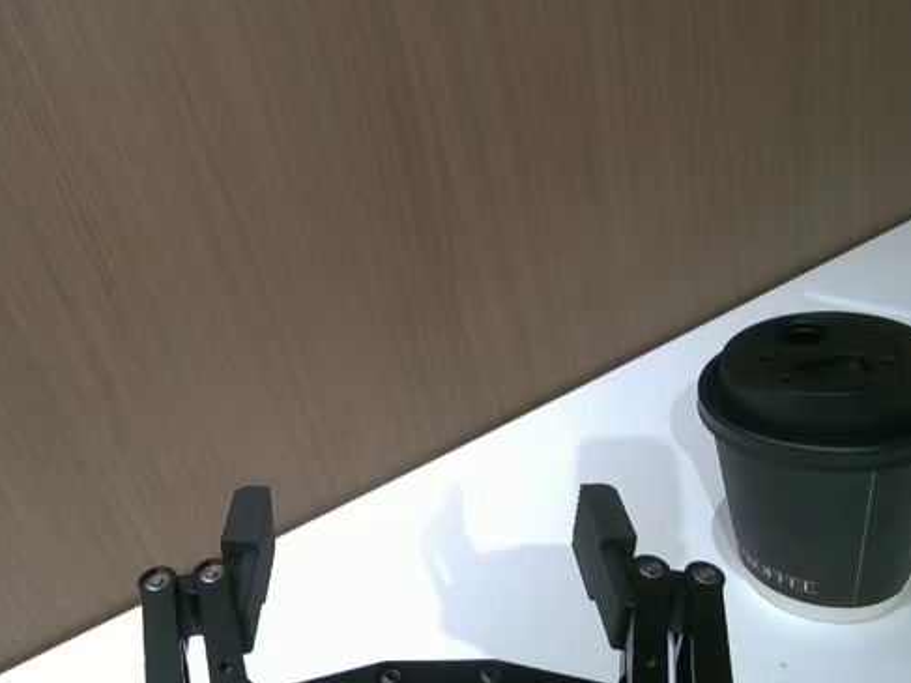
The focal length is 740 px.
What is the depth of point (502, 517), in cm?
39.8
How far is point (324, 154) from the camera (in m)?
0.377
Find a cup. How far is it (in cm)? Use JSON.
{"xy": [835, 450], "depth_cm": 24.1}
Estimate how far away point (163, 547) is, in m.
0.408
